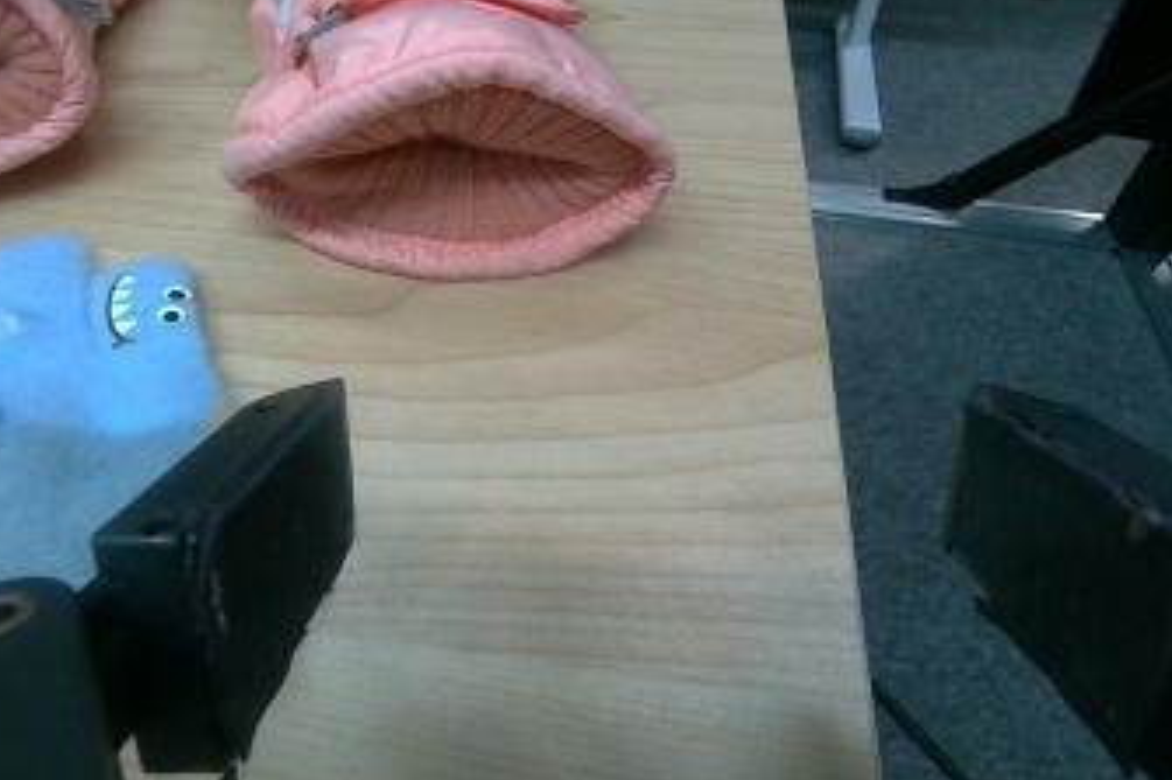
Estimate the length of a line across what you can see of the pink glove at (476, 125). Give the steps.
Actual size ≈ 9.0 cm
Endpoints: (236, 125), (652, 125)
Size in the image = 652 - 236 = 416 px
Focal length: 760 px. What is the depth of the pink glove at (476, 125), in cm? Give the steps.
Depth = focal length · actual size / size in the image = 760 · 9.0 / 416 = 16.4 cm
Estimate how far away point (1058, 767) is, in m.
0.69
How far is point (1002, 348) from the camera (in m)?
1.04
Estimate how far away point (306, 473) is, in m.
0.08
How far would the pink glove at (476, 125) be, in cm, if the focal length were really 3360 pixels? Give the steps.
Depth = focal length · actual size / size in the image = 3360 · 9.0 / 416 = 72.7 cm
